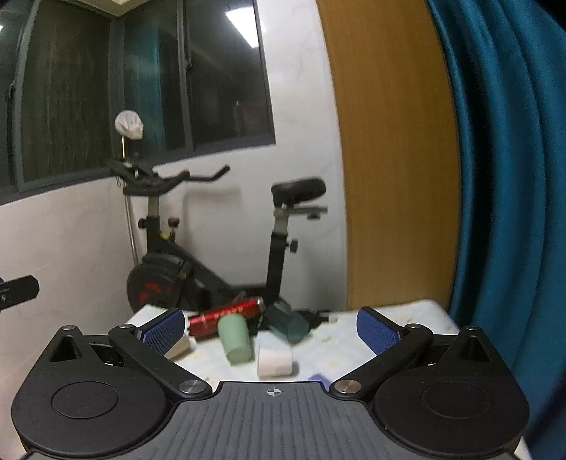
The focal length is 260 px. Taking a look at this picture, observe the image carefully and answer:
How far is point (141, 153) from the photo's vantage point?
4.523 ft

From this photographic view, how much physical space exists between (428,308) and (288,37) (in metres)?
1.216

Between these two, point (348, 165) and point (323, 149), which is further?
point (323, 149)

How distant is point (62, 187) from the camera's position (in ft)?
2.882

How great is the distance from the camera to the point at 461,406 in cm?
3.9

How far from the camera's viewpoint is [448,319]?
0.513 metres

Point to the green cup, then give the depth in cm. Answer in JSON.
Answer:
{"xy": [235, 339], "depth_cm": 50.3}

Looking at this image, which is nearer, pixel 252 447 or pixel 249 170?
pixel 252 447

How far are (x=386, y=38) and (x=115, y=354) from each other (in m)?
0.713

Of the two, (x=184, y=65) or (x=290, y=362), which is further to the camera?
(x=184, y=65)

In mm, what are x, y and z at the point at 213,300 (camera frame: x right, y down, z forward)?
(-253, 232, 1111)

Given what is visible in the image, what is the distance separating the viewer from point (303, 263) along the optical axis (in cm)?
124.7

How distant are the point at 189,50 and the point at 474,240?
1569 millimetres

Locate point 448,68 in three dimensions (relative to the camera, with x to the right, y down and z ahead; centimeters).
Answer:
(43.0, -43.5, 42.7)

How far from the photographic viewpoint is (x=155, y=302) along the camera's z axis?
45.13 inches

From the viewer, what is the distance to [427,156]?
50.8 cm

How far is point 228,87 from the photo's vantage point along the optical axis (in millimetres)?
1161

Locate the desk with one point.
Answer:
(389, 311)

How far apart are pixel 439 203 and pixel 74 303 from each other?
1.375 metres
